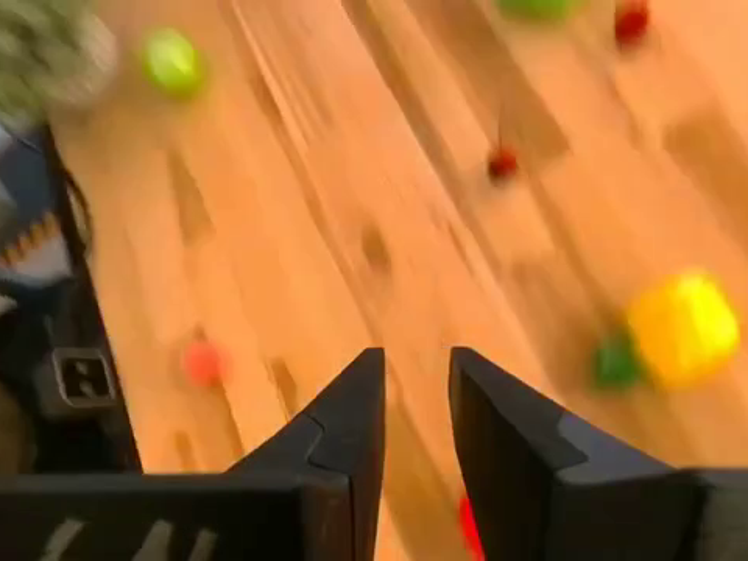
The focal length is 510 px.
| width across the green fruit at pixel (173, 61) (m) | 0.059 |
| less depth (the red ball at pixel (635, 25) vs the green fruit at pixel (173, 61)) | red ball |
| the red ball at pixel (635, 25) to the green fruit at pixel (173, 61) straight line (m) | 0.363 |
